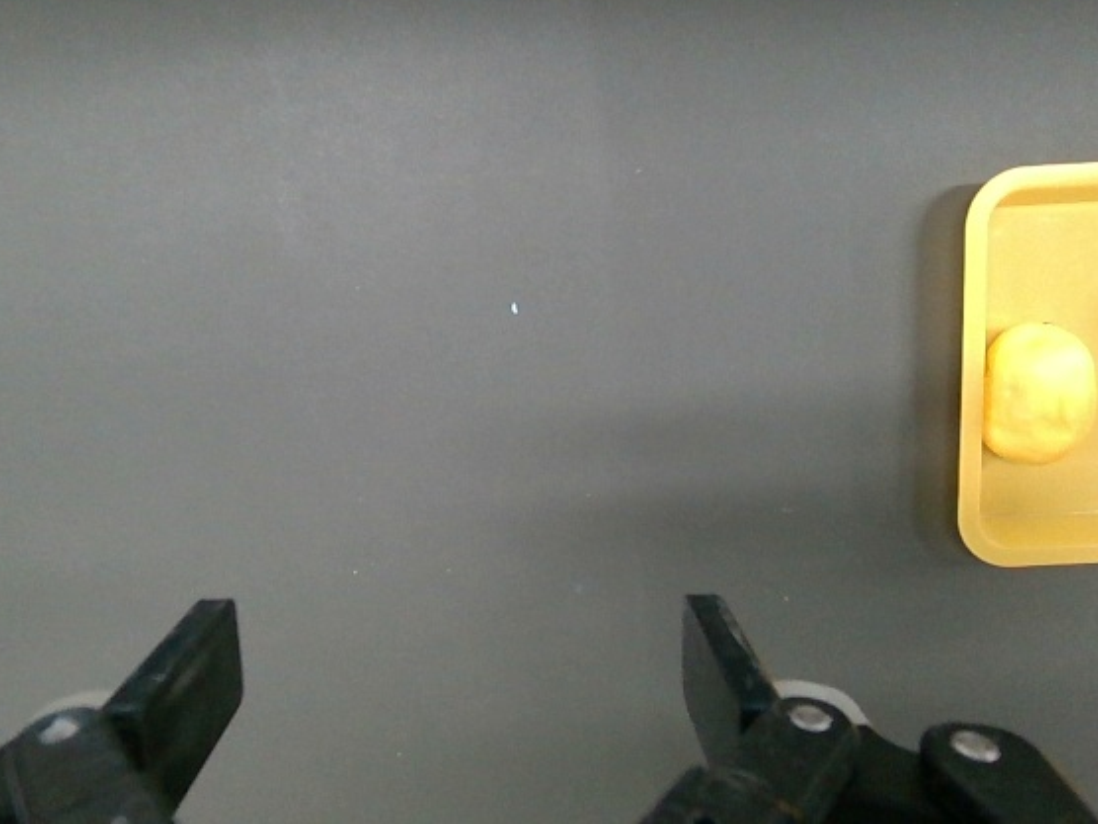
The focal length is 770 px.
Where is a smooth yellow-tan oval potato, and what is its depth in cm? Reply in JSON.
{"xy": [1039, 374], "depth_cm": 47.0}
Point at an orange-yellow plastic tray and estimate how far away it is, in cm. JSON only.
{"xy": [1051, 230], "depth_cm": 50.4}
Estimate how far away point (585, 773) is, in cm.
56.5
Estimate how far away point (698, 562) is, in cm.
54.2
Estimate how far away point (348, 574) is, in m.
0.546
